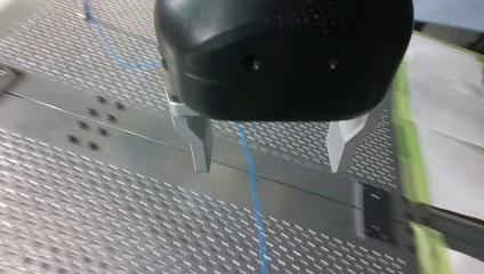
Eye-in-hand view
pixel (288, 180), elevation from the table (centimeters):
0
